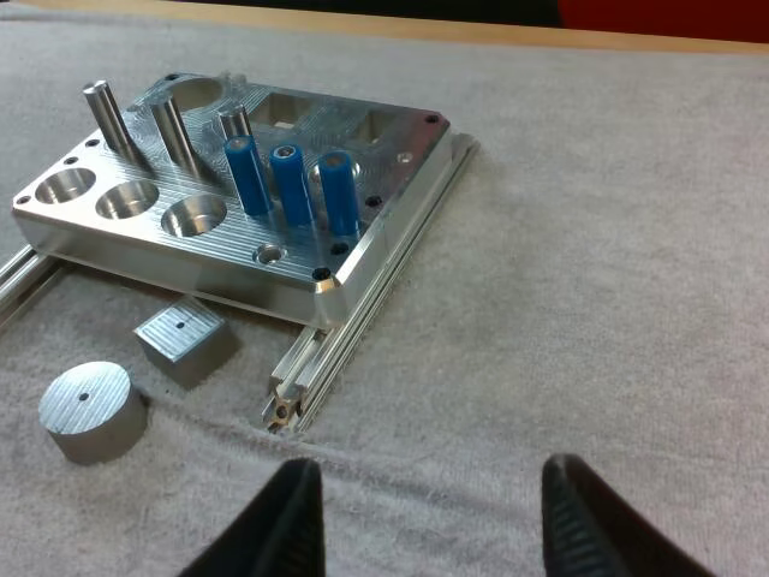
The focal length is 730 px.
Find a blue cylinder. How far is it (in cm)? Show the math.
Pixel: (242, 153)
Edges: (236, 136), (260, 214)
Size in pixels = √((260 − 236)² + (214 − 136)²) = 82 px
True size ≈ 5.1 cm
Distance = focal length × true size ÷ size in pixels = 730 × 5.1 ÷ 82 = 45.4 cm
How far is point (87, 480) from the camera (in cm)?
39.4
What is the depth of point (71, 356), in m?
0.461
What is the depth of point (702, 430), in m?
0.380
